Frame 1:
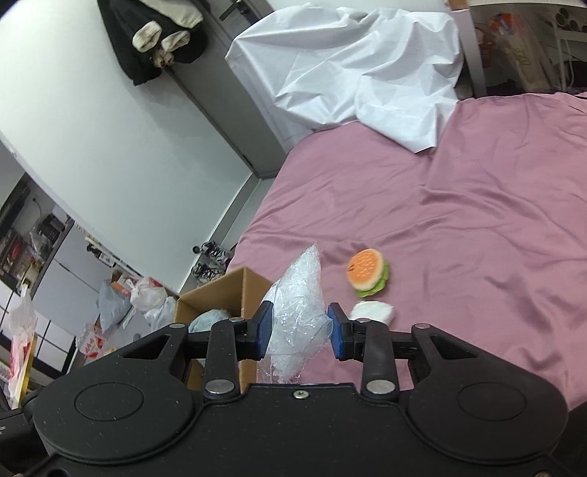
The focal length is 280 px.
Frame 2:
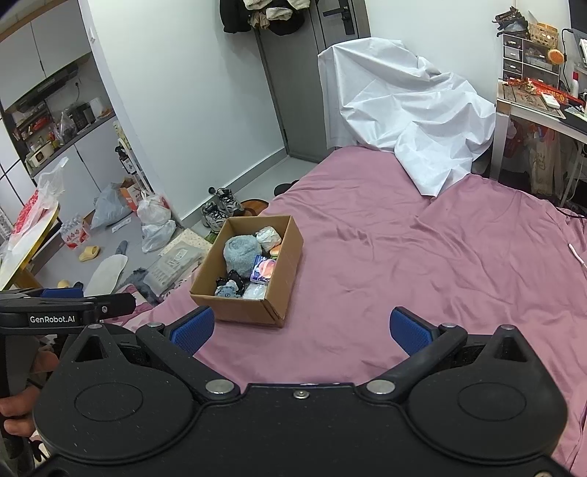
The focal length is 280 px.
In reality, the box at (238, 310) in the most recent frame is 7 inches wide.
